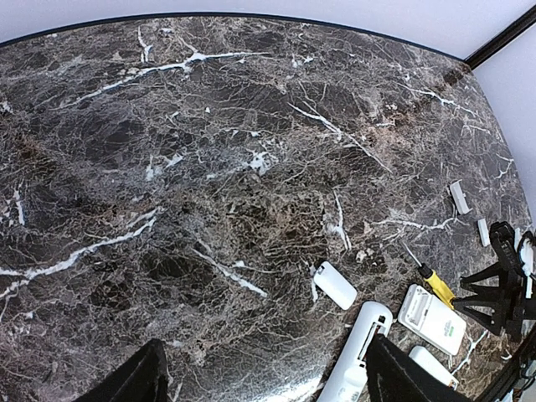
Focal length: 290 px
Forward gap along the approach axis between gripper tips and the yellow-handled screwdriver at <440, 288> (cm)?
19.1 cm more.

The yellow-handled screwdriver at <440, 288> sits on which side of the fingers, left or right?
Confirmed: right.

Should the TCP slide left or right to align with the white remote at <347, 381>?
I'm going with right.

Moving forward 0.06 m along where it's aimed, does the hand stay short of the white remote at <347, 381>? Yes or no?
Yes.

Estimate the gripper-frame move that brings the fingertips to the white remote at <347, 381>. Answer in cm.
It's 8.7 cm right, 18.7 cm down and 9.2 cm forward in the gripper's frame.

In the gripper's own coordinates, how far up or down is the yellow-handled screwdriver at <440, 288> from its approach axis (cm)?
It's 15.4 cm down.

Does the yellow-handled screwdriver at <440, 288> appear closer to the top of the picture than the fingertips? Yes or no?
Yes.

